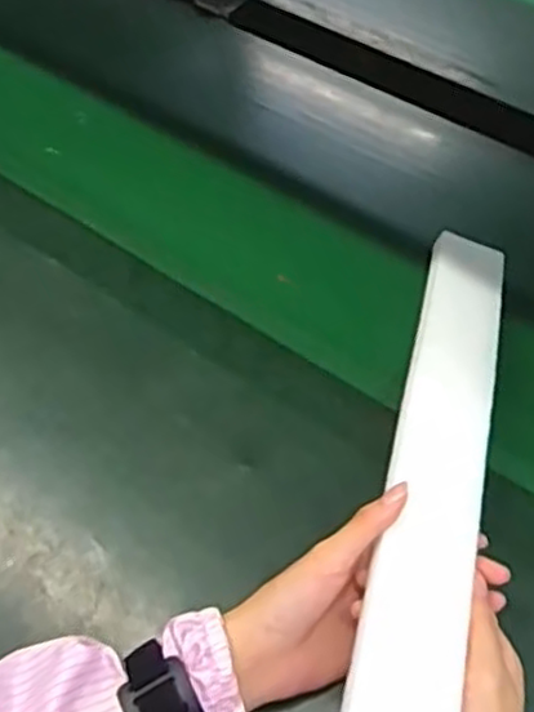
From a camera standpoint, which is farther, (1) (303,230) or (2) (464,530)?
(1) (303,230)

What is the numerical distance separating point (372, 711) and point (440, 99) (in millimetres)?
604

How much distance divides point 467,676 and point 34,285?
40.9cm

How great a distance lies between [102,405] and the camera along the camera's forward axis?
591mm

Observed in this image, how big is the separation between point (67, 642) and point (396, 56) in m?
0.657

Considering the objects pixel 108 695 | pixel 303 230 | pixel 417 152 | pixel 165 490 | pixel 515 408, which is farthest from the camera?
pixel 417 152

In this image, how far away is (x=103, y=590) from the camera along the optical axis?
51.9cm

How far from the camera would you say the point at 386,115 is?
82.4 centimetres

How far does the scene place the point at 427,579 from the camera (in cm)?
46.2

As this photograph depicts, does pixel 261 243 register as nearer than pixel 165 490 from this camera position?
No

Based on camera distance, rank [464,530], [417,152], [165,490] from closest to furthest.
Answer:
1. [464,530]
2. [165,490]
3. [417,152]

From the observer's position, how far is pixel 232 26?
88.5 centimetres

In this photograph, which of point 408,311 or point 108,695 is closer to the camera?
point 108,695

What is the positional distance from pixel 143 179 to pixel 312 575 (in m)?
0.397

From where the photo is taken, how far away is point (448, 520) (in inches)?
19.31

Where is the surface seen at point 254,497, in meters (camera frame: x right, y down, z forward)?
(-0.008, 0.091, 0.550)

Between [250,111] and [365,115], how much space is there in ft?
0.399

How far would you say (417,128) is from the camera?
0.810 meters

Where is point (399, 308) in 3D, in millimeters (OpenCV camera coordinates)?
(103, -37, 647)

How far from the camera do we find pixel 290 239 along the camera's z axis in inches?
26.86

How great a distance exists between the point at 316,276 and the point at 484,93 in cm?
31.1

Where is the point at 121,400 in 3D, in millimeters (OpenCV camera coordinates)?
(-102, 31, 594)

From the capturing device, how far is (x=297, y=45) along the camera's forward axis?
869mm
